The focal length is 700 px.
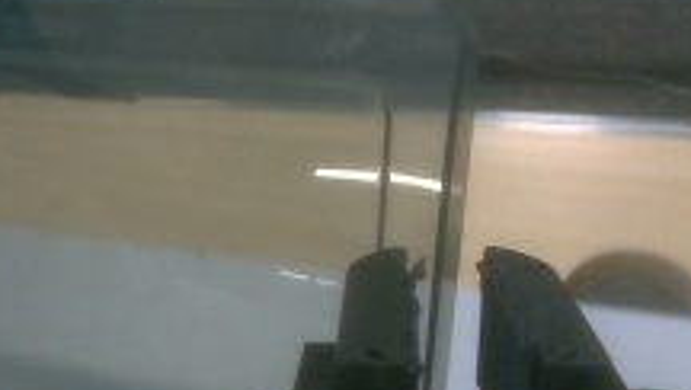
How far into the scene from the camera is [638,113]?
1203 millimetres

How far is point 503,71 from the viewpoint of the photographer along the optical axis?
1341 mm

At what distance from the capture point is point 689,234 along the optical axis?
247mm

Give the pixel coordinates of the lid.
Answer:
(75, 260)

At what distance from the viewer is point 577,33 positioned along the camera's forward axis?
4.512 ft

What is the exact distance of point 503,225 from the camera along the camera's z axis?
26.9cm

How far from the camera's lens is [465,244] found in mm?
266

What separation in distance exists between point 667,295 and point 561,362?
0.607 ft

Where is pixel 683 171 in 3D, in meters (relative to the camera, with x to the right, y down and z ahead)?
(0.132, -0.009, 0.267)

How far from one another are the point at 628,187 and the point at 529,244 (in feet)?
0.154

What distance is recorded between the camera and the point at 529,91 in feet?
4.241

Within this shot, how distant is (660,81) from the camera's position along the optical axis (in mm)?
1242

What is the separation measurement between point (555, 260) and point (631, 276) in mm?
27

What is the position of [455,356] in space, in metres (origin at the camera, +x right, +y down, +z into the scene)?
(0.034, 0.050, 0.211)
